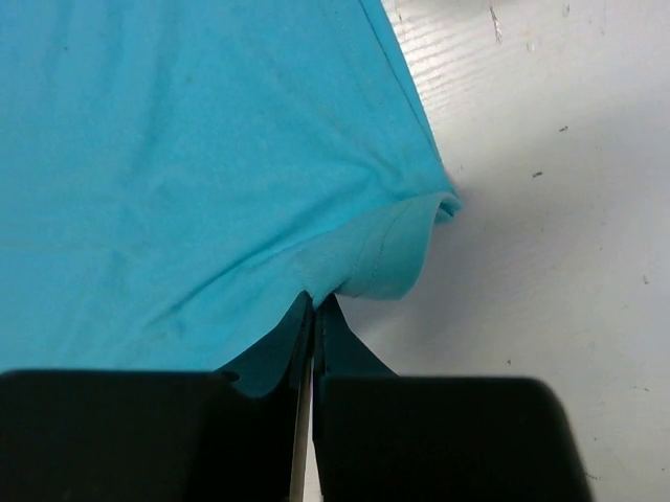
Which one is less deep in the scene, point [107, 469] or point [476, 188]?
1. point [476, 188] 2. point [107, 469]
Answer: 2
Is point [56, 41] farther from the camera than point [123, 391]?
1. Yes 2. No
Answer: 1
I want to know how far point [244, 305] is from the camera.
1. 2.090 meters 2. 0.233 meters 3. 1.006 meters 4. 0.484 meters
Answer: 2
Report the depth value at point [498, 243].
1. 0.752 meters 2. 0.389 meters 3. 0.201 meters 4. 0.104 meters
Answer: 3
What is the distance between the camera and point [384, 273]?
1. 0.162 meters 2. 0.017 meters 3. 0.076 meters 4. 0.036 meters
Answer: 1
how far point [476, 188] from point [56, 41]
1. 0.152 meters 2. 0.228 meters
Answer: 2
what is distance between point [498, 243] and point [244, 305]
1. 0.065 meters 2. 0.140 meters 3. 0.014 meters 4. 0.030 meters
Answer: 2
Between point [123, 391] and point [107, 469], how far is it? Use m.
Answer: 0.006 meters.
